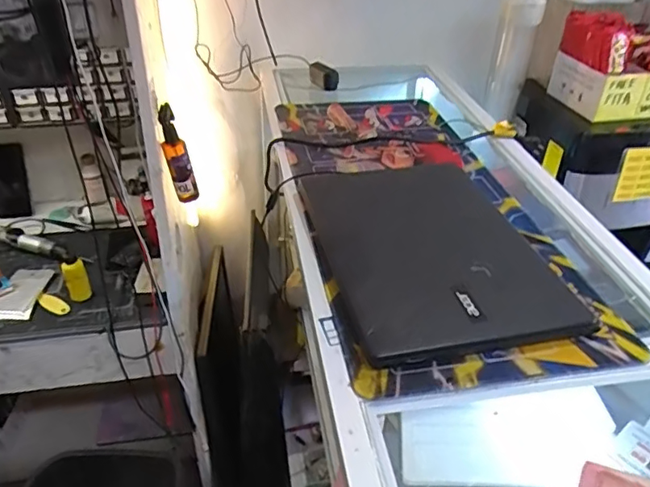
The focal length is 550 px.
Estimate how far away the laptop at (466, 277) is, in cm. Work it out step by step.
Edge pixels: (301, 180), (596, 328)
Actual span ≈ 38.9 cm
Span in the image = sqrt((596 - 301)^2 + (328 - 180)^2) = 330 px
Depth = focal length * actual span / span in the image = 550 * 38.9 / 330 = 64.8 cm
